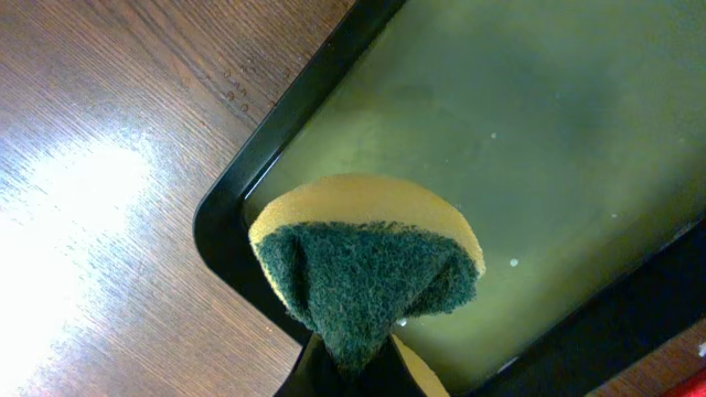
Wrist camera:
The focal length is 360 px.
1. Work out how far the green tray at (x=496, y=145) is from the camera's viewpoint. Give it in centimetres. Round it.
About 18 cm.
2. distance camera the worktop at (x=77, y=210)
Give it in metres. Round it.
Roughly 0.22 m.
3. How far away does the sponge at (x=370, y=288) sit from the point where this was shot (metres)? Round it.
Looks like 0.07 m.
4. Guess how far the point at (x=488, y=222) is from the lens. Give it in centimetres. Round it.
Roughly 19 cm from the viewpoint.
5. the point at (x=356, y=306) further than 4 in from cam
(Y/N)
N
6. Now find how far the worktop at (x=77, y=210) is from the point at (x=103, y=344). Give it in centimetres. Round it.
Just about 10 cm.
